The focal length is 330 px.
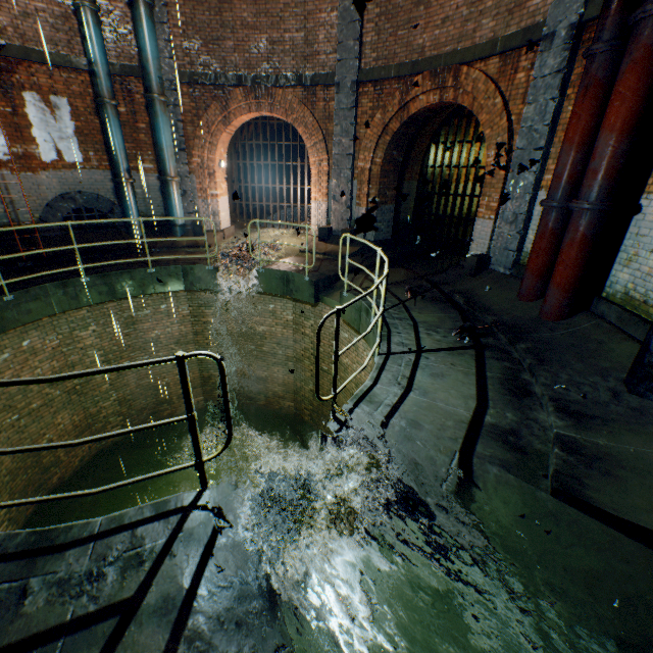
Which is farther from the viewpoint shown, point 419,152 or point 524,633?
point 419,152

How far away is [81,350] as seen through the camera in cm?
824

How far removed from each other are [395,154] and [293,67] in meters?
3.94

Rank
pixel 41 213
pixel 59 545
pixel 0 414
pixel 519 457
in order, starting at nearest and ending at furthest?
1. pixel 59 545
2. pixel 519 457
3. pixel 0 414
4. pixel 41 213

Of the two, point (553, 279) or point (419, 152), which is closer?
point (553, 279)

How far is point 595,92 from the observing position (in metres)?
4.72

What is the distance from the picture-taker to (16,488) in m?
7.23

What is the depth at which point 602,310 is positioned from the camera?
5.03 metres

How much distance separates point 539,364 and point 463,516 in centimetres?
269

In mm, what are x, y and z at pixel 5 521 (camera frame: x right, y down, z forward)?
(-6814, 4149, 6934)

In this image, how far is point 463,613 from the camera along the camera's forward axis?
2.11 meters

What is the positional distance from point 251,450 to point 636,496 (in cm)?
1148

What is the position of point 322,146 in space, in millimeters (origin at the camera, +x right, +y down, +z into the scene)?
(-111, -5606, 10164)

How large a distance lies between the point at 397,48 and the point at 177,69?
6.39 m

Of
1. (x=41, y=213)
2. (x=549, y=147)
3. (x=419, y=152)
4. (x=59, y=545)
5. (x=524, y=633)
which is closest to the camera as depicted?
(x=524, y=633)

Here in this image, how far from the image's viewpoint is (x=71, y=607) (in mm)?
1917

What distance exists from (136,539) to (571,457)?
11.8 feet

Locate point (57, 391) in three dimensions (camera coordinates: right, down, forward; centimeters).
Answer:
(-655, 158, 795)

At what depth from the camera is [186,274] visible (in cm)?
888

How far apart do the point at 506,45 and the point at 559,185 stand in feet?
11.7

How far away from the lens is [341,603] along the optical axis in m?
2.18

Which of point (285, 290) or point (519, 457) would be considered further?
point (285, 290)

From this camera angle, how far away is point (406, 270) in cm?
964
